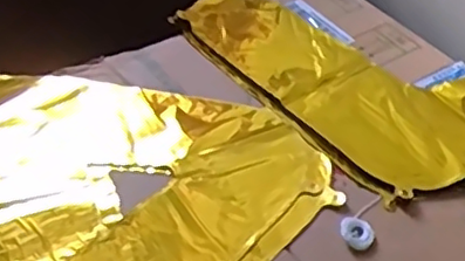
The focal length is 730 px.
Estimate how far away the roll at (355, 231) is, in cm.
61.1
